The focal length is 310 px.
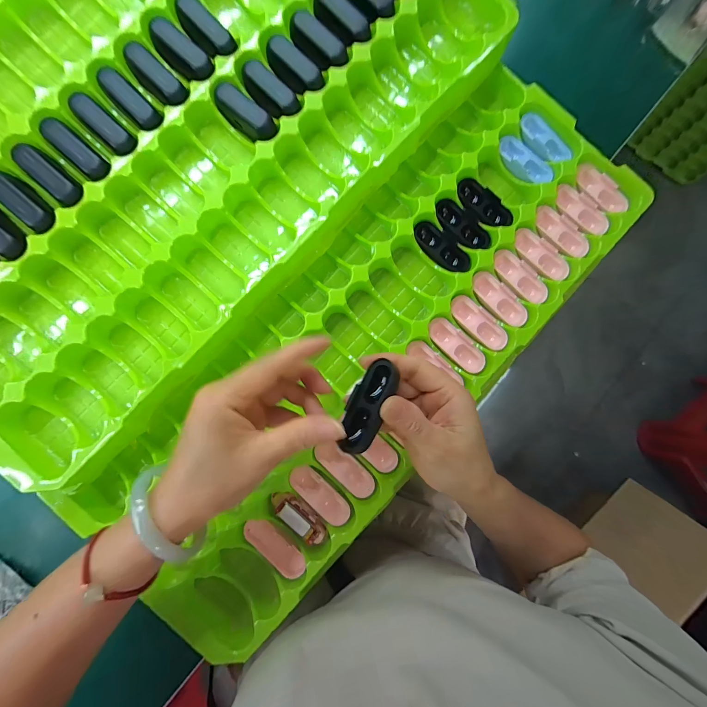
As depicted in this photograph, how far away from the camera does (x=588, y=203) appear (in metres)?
0.299

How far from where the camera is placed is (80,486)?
25.6 cm

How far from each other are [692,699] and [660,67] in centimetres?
55.3

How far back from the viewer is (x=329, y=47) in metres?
0.271

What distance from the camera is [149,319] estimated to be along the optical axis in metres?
0.272

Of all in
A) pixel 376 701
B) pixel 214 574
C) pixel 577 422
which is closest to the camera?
pixel 376 701

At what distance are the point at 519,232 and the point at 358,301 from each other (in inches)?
6.65

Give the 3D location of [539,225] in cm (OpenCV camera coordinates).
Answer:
(18.5, -12.8, 31.1)

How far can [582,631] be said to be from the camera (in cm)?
20.5

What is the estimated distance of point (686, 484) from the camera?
2.769ft

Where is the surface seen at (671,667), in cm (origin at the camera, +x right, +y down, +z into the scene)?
(17.7, 17.5, 17.4)

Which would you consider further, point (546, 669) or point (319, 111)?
point (319, 111)

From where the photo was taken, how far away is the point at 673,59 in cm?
33.6

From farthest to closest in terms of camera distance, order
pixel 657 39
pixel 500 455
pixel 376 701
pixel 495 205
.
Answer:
pixel 500 455 > pixel 657 39 > pixel 495 205 > pixel 376 701

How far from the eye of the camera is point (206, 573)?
259 millimetres

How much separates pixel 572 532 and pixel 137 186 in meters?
0.506

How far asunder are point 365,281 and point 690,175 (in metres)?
1.279

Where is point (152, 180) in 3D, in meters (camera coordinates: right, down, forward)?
(-0.178, -0.153, 0.277)

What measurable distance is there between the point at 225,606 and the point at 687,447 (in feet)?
3.889

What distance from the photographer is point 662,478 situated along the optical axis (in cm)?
88.7

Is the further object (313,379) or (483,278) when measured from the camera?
(483,278)

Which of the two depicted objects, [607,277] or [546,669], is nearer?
[546,669]

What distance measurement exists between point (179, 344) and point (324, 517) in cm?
19.8
